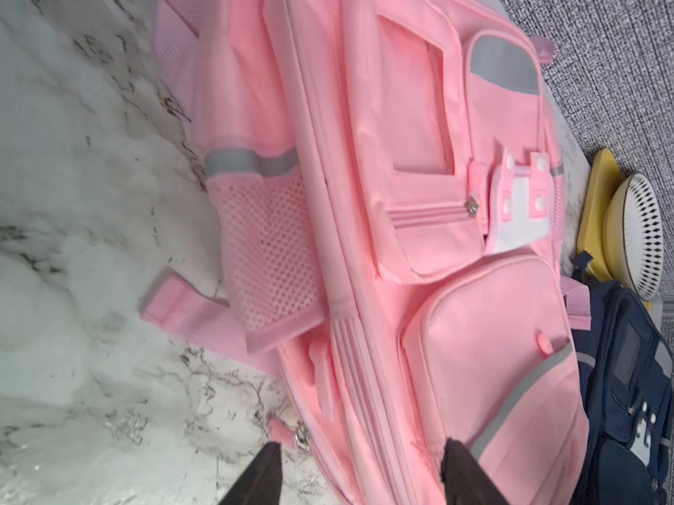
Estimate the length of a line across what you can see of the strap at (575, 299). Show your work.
Actual size ≈ 6.0 cm
Endpoints: (574, 278), (578, 329)
Size in the image = √((578 - 574)² + (329 - 278)²) = 51 px
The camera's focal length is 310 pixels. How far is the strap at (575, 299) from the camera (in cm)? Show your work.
Depth = focal length · actual size / size in the image = 310 · 6.0 / 51 = 36.5 cm
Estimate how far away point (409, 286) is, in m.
0.17
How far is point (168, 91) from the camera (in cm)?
17.4
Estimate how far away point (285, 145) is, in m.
0.14
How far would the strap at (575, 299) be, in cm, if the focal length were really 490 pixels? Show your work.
Depth = focal length · actual size / size in the image = 490 · 6.0 / 51 = 57.6 cm
